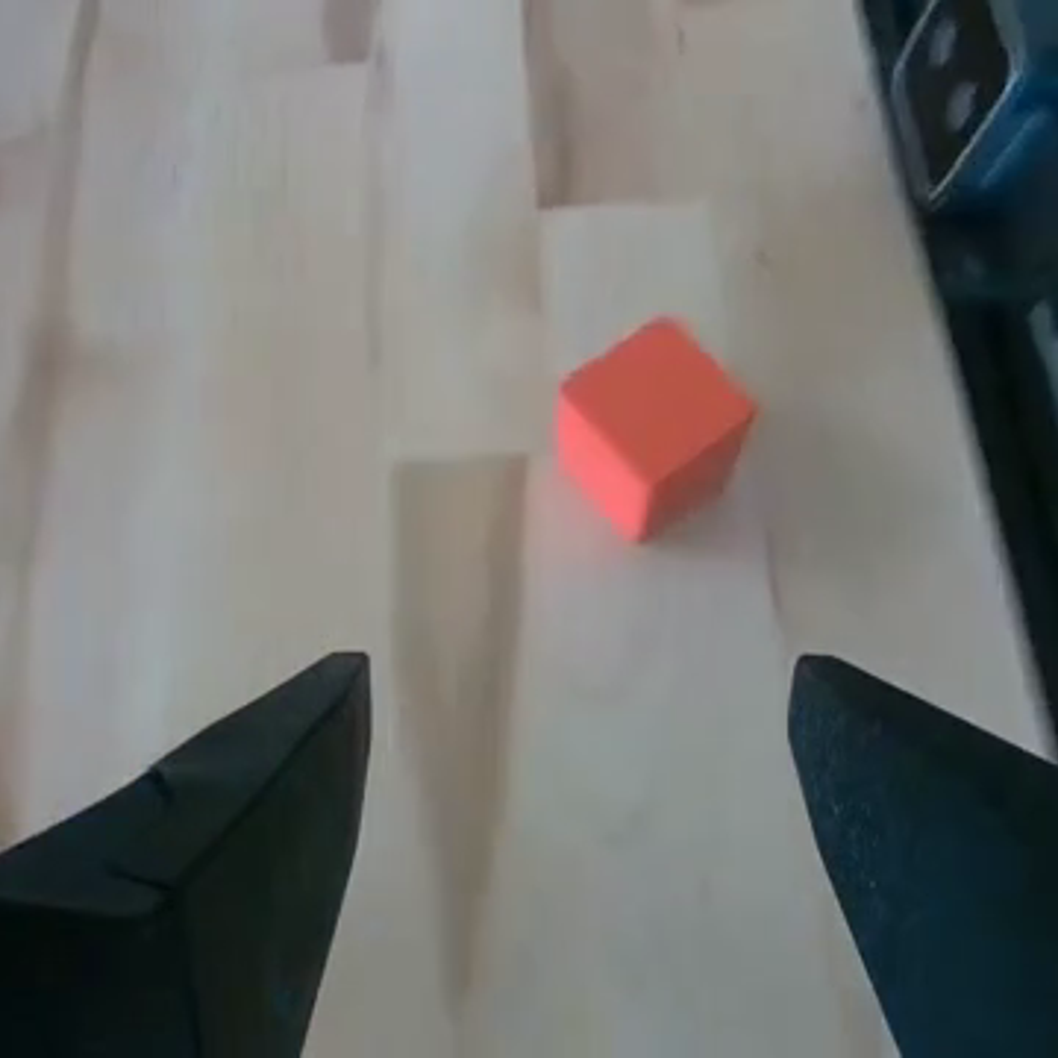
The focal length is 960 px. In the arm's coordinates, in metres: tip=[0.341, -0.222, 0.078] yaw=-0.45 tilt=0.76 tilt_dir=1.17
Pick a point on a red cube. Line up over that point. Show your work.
Red cube: at (653, 427)
Spot straight below the gripper: (584, 811)
Error right in the picture ≈ 0.014 m
Error up in the picture ≈ 0.068 m
Picture right, in the arm's axes = (cos(yaw), sin(yaw)) = (cos(-0.45), sin(-0.45)) = (0.900, -0.435)
Picture up, in the arm's axes = (-sin(yaw), cos(yaw)) = (0.435, 0.900)
Move = error right × picture right + error up × picture up = 0.014 × (0.900, -0.435) + 0.068 × (0.435, 0.900) = (0.042, 0.055) m
Target = tip + move = (0.341, -0.222) + (0.042, 0.055) = (0.383, -0.167) m
Distance to move = √(0.042² + 0.055²) = 0.069 m
Already lined up (within 0.02 m)? 0.069 ≥ 0.02, so no
